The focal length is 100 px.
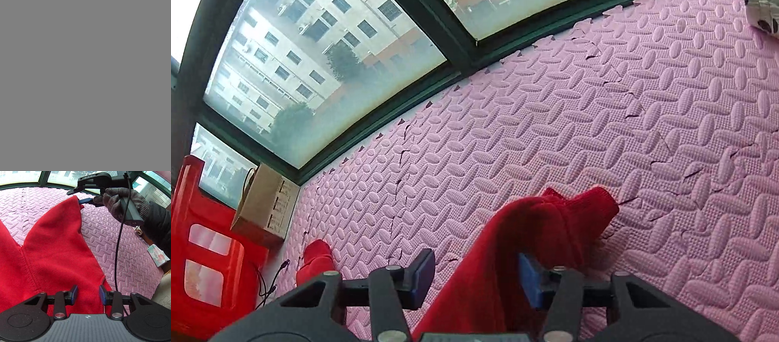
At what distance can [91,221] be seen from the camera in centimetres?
37.3

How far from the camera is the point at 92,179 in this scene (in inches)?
7.69

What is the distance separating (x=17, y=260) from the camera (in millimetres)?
132

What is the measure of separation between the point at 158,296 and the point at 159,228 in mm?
397

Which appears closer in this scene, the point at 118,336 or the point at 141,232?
the point at 118,336

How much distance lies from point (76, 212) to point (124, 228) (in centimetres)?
32.6

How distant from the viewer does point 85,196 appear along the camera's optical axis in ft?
1.828

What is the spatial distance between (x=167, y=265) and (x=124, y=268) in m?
0.365

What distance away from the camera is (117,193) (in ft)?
0.586

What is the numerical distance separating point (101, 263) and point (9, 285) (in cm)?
21.9

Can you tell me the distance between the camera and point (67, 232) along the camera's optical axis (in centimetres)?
23.0

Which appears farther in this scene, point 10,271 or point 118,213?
point 118,213

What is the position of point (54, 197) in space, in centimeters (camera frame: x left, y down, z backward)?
(14.4, -27.5, -38.1)

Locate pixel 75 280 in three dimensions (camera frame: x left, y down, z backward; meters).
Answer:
(0.017, 0.041, -0.163)

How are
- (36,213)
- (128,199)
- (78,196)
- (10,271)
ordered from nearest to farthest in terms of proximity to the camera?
(10,271) < (128,199) < (36,213) < (78,196)

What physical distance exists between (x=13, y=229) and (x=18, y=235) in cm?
3.3

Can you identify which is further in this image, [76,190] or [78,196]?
[78,196]

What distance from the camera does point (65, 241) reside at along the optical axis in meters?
0.214

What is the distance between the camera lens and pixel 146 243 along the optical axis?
51.3cm

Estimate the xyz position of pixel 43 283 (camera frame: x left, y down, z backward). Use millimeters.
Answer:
(67, 41, -141)

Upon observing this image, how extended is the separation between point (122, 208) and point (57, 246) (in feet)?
0.521

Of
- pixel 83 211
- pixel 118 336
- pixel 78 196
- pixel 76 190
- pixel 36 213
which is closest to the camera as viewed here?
pixel 118 336

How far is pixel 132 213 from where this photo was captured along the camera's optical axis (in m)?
0.169
